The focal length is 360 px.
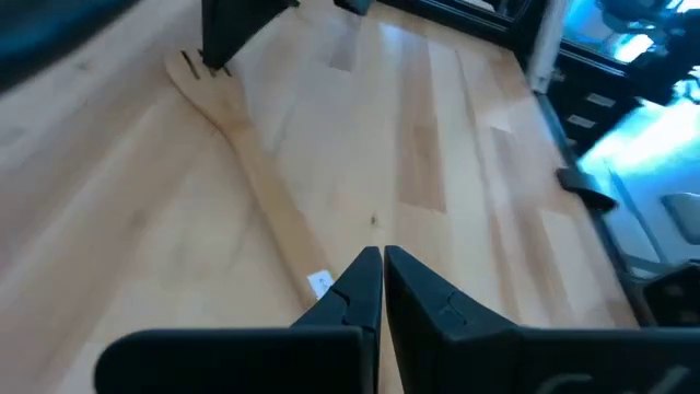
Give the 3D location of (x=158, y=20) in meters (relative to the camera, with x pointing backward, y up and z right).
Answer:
(-0.313, 0.161, -0.174)

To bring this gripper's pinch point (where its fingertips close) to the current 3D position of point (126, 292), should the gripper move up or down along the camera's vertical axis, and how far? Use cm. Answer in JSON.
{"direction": "down", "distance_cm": 2.4}

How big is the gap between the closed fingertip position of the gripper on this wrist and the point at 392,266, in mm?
22

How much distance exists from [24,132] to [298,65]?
0.21m

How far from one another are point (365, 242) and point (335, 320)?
6.37 inches

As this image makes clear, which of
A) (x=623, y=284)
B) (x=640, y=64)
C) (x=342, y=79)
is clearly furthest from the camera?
(x=640, y=64)

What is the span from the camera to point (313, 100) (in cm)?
30.3

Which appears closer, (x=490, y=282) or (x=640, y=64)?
(x=490, y=282)

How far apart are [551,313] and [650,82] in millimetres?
516

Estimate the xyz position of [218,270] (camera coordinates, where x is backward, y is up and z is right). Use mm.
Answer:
(-184, -36, -70)

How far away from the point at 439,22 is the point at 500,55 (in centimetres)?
9.9

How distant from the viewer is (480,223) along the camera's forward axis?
0.26 metres

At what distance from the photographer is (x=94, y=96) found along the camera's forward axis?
0.772 ft

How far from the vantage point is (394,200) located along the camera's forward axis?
25.4 cm

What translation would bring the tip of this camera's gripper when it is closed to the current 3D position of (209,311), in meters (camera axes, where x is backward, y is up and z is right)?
(-0.060, -0.034, -0.079)

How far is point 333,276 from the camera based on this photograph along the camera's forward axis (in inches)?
7.90

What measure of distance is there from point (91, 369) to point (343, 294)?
0.14m

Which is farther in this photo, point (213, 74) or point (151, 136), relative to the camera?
point (213, 74)

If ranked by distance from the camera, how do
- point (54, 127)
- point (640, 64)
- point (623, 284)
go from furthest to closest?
point (640, 64) → point (623, 284) → point (54, 127)

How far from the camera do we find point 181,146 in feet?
0.75

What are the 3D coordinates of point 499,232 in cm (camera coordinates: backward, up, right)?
(-26.4, -2.4, 11.0)

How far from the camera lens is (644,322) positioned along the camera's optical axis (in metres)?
0.24

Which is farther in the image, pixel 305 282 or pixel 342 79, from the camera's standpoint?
pixel 342 79

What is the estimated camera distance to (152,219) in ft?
0.63

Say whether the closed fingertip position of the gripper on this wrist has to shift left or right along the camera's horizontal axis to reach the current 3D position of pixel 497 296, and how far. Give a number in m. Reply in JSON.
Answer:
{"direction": "right", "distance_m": 0.082}

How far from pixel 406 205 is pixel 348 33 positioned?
249 millimetres

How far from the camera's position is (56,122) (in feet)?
0.70
